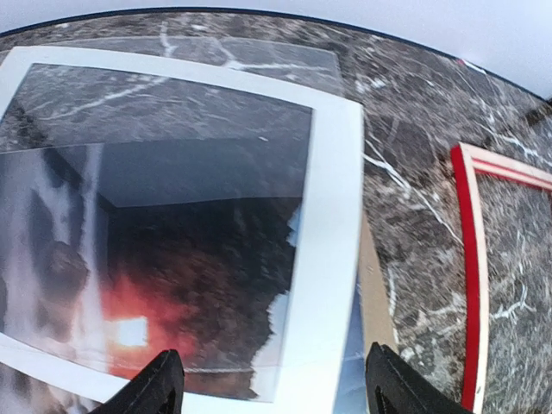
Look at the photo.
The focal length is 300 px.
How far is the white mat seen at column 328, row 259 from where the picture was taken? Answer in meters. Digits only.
0.229
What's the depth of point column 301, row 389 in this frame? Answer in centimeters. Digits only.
19.7
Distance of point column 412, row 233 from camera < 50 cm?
Yes.
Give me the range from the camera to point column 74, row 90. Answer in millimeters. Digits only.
223
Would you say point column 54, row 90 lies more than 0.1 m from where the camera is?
Yes.
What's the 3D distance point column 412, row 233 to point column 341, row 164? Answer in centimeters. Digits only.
9.6
